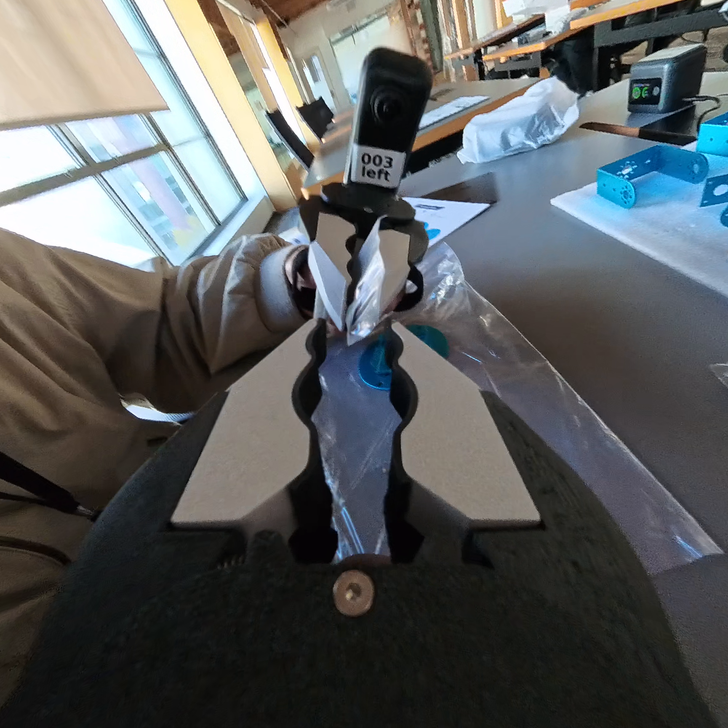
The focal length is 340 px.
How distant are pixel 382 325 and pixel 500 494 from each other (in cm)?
28.3

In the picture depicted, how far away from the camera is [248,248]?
1.188 feet

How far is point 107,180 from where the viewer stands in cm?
241.5

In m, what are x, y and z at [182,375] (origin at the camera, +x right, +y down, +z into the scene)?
(-0.250, 0.015, 0.465)

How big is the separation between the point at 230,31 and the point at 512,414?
242.13 inches

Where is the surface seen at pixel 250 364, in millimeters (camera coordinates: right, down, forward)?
(-129, 1, 387)

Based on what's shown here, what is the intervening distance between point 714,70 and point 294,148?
7.977 ft

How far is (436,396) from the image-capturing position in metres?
0.093

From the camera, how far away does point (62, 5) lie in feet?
7.118

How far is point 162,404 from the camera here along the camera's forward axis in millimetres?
481

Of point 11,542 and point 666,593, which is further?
point 11,542

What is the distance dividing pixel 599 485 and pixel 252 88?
6.049m

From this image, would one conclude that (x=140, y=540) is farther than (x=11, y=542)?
No

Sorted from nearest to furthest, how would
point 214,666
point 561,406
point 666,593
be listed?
point 214,666 < point 666,593 < point 561,406

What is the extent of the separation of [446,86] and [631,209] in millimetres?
1871

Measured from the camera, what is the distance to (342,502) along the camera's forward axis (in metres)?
0.214

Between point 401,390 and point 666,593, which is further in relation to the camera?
point 666,593

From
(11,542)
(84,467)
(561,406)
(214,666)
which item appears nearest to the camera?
(214,666)

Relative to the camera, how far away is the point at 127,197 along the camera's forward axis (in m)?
2.617

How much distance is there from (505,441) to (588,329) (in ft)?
0.677

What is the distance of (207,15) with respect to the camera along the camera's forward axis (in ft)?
11.975

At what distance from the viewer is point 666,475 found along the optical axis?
0.160 metres

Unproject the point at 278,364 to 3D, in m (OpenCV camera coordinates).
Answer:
(-0.027, 0.000, 0.105)
